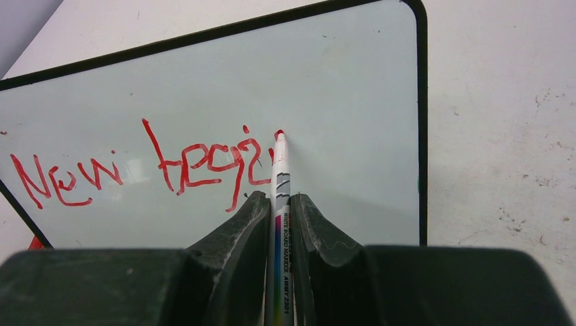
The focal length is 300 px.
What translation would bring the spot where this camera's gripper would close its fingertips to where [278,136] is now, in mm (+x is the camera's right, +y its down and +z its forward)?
(-2, -35, 39)

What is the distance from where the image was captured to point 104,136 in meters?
0.193

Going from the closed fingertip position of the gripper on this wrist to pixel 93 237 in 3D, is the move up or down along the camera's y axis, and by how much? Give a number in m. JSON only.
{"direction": "down", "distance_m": 0.042}

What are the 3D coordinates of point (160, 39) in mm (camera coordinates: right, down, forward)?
(-195, -192, 455)

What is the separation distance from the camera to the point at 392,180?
200mm

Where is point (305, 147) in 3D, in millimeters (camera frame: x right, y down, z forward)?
(13, -10, 192)

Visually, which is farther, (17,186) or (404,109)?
(17,186)

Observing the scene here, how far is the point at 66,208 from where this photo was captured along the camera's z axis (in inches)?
8.72

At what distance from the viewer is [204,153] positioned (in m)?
0.196

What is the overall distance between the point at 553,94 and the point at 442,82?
10.5 cm

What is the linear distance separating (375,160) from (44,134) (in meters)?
0.221

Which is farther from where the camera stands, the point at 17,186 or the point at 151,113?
the point at 17,186

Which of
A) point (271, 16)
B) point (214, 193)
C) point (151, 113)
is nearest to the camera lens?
point (271, 16)

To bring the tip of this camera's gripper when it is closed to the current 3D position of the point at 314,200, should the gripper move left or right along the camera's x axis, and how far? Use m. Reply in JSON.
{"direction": "right", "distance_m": 0.024}

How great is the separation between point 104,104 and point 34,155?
0.233 feet

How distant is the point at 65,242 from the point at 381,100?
10.42 inches

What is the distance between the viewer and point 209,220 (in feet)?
0.726

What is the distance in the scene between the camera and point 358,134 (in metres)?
0.186

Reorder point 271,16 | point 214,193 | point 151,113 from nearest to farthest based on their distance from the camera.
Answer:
1. point 271,16
2. point 151,113
3. point 214,193

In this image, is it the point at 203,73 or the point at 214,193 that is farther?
the point at 214,193

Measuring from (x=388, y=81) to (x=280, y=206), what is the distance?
0.099 m

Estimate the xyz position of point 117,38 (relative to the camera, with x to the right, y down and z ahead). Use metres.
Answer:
(-0.276, -0.203, 0.478)

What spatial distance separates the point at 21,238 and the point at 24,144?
0.785 ft

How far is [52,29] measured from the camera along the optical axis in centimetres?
52.3

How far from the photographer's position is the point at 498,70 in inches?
12.67

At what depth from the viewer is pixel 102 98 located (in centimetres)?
18.1

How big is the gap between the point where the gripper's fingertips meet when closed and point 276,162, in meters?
0.024
